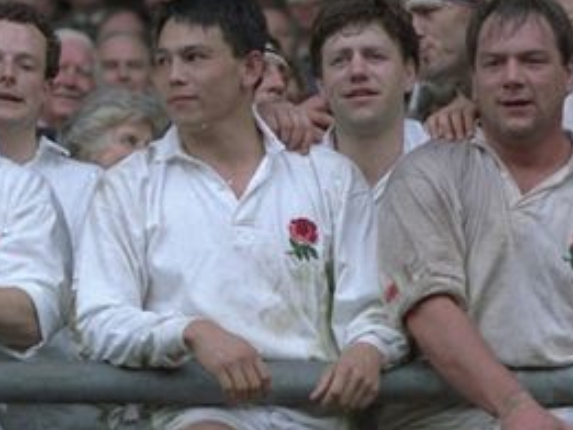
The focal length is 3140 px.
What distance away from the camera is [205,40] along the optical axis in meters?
6.84

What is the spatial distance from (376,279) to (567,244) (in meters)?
0.40

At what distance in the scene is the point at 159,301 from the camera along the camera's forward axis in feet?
21.6

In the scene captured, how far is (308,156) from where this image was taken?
6.82 metres

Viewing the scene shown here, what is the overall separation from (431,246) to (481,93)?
0.39m

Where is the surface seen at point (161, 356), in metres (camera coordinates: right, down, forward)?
(-0.25, 0.28, 6.21)

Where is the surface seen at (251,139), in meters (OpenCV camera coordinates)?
(-0.08, -0.16, 6.82)

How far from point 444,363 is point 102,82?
404 cm

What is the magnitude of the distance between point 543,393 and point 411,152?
0.75 metres

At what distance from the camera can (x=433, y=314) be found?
632 centimetres

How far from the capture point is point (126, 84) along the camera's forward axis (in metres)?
10.0

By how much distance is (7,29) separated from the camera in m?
7.71

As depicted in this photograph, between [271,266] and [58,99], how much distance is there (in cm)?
300

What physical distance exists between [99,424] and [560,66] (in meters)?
1.32

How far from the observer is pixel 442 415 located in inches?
256

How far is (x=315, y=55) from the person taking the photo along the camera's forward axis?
7365 millimetres

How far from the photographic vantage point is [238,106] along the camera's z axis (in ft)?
22.4

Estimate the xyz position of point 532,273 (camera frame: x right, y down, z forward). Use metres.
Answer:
(0.51, 0.12, 6.51)
